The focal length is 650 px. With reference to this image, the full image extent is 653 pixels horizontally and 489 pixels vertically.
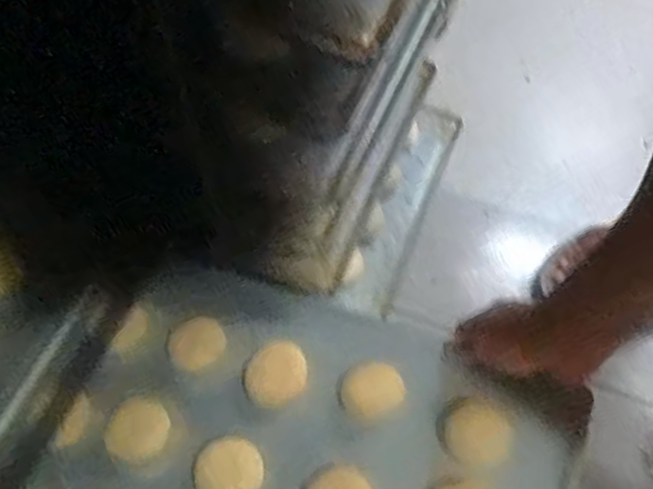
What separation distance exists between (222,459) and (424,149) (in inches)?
17.37

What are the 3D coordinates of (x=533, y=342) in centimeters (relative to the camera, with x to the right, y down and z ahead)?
(14.0, 6.7, 43.3)

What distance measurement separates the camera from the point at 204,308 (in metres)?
0.571

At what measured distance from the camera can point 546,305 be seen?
0.434 metres

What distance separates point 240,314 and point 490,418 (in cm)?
23.0

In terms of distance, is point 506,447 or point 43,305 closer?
point 506,447

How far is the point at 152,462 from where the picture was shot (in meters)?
0.507

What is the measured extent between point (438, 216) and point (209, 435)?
14.86 inches

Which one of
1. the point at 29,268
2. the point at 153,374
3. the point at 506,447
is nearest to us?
the point at 506,447

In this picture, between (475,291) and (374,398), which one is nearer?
(374,398)

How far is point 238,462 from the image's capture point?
1.659ft

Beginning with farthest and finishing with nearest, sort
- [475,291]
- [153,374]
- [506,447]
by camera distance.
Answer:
1. [475,291]
2. [153,374]
3. [506,447]

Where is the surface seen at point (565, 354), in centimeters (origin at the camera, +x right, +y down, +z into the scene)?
(16.2, 7.4, 43.3)

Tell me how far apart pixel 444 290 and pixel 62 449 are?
40.1cm

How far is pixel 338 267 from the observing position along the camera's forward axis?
62.2 centimetres

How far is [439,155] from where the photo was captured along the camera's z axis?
78.5 centimetres

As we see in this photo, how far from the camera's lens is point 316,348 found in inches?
22.64

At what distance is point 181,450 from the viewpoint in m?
0.513

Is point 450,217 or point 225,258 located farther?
point 450,217

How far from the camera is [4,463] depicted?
0.514 m

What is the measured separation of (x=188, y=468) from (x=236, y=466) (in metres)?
0.037

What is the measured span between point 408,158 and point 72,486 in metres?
0.496

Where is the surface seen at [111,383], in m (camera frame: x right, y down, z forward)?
(-0.173, 0.112, 0.529)
